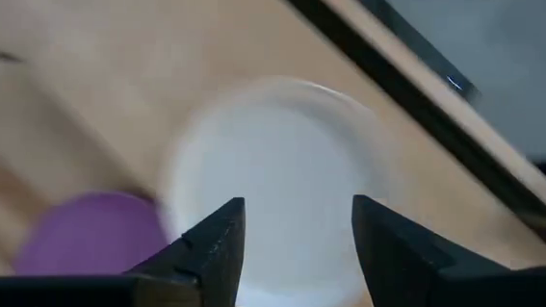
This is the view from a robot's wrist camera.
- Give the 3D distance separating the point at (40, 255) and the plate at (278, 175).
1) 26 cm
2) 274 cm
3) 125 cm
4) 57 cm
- 1)
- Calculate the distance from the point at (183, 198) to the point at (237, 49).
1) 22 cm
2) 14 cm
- 2)
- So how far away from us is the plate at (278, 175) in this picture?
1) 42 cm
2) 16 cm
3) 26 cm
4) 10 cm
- 3)
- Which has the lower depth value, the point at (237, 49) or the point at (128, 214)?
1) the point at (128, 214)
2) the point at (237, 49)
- 2)
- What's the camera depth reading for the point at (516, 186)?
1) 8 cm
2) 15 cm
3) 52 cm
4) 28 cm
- 4)
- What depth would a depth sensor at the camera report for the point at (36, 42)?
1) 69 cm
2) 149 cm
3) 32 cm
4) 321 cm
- 3)
